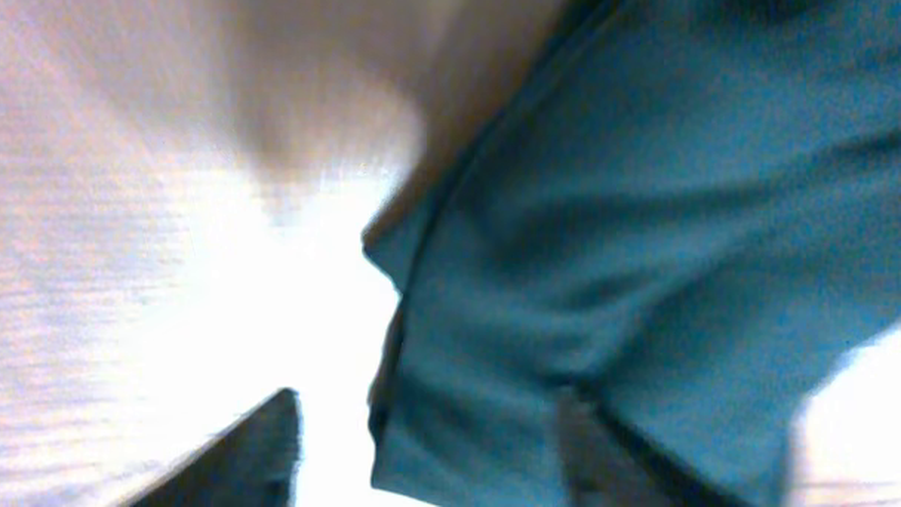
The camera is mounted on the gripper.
How far does the hand have to reach forward to get level with the grey garment seen at (645, 255), in meters?
=> approx. 0.076 m
Relative to where the hand is now, is the grey garment seen at (645, 255) left or right?
=> right
